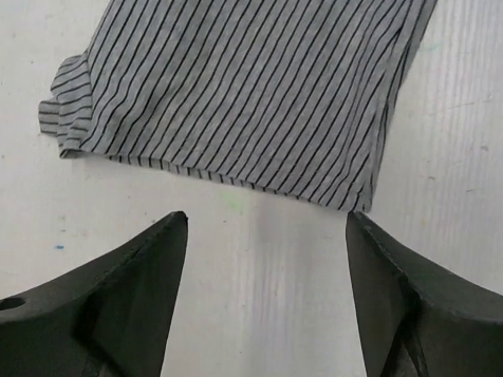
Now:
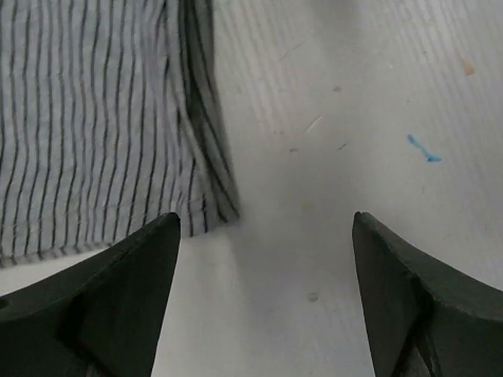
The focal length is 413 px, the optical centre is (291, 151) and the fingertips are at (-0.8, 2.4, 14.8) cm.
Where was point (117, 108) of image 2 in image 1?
[314, 86]
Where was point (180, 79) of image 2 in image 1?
[386, 91]
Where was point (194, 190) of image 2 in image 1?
[360, 176]
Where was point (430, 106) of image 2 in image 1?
out of view
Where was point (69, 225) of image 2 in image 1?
[228, 157]
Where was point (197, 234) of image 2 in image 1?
[341, 209]
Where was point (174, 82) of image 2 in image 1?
[381, 92]
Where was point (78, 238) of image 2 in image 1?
[231, 171]
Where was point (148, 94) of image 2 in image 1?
[343, 87]
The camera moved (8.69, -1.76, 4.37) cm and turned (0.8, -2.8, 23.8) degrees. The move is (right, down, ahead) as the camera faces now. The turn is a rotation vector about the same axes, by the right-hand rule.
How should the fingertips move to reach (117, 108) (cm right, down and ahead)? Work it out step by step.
Match in image 1: (314, 86)
Lens distortion: small
With the camera's turn undone = (314, 86) rotated by (-0.8, 2.8, -23.8) degrees = (307, 84)
Shift in x = 307 − 117 = 190 px
Pixels from centre = 307 − 291 = 16 px
Depth = (focal length × move right − pixels from centre × move ahead) / shift = (413 × 8.69 − 16 × 4.37) / 190 = (3588.97 − 69.92) / 190 = 3519.05 / 190 = 18.5 cm
Right of the camera = (x − centre x) × depth / focal length = (117 − 291) × 18.5 / 413 = -7.8 cm
Down from the camera = (y − centre y) × depth / focal length = (108 − 151) × 18.5 / 413 = -1.9 cm
From the fingertips = (right, down, depth) − fingertips = (-7.8, -1.9, 18.5) − (-0.8, 2.4, 14.8) = (-7.0, -4.3, 3.7) cm
Between the fingers? no
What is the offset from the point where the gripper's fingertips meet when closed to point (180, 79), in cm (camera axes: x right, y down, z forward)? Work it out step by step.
Match in image 1: (386, 91)
Lens distortion: small
With the camera's turn undone = (386, 91) rotated by (-0.8, 2.8, -23.8) degrees = (375, 58)
Shift in x = 375 − 180 = 195 px
Pixels from centre = 375 − 291 = 84 px
Depth = (focal length × move right − pixels from centre × move ahead) / shift = (413 × 8.69 − 84 × 4.37) / 195 = (3588.97 − 367.08) / 195 = 3221.89 / 195 = 16.5 cm
Right of the camera = (x − centre x) × depth / focal length = (180 − 291) × 16.5 / 413 = -4.4 cm
Down from the camera = (y − centre y) × depth / focal length = (79 − 151) × 16.5 / 413 = -2.9 cm
From the fingertips = (right, down, depth) − fingertips = (-4.4, -2.9, 16.5) − (-0.8, 2.4, 14.8) = (-3.6, -5.3, 1.7) cm
Between the fingers? no
